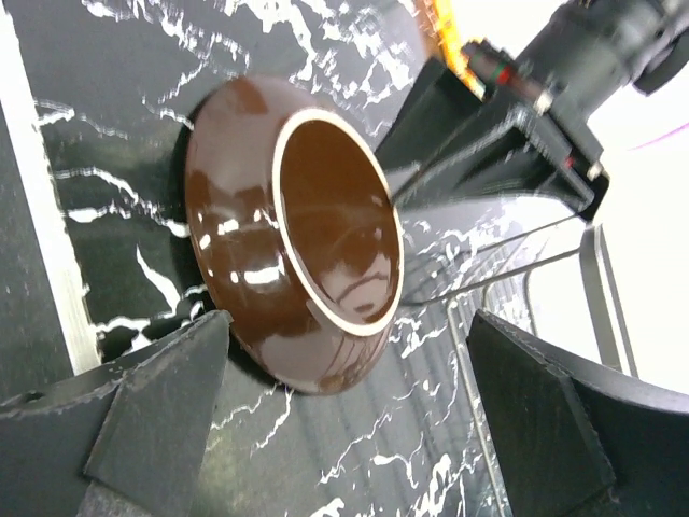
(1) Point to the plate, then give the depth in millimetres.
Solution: [347, 323], 175 mm
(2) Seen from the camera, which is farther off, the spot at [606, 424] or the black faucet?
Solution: no black faucet in this image
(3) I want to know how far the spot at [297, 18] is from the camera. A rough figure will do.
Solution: about 249 mm
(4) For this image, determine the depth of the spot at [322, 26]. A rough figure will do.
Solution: about 271 mm
